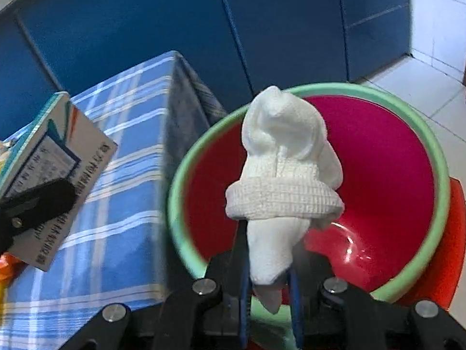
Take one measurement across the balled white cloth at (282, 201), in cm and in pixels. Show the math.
Actual size ≈ 4.4 cm
Endpoints: (227, 188), (339, 216)
Apparent size = √((339 - 227)² + (216 - 188)²) = 115 px
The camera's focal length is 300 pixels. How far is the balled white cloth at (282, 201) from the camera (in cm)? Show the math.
Distance from the camera = focal length × actual size / apparent size = 300 × 4.4 / 115 = 11.5 cm
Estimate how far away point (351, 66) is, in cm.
104.3
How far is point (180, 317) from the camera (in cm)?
6.4
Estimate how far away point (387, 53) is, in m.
1.106
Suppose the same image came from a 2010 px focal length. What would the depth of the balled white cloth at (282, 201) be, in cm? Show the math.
Distance from the camera = focal length × actual size / apparent size = 2010 × 4.4 / 115 = 76.9 cm
